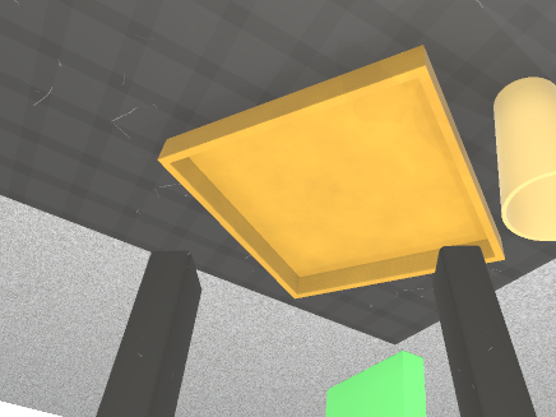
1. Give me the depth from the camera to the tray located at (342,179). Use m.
0.463
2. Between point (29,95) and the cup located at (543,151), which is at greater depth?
point (29,95)
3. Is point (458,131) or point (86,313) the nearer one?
point (458,131)
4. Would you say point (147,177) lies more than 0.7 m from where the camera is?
no
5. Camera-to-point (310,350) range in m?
2.663
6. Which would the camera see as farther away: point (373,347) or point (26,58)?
point (373,347)
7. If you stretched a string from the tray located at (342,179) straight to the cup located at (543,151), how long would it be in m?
0.200
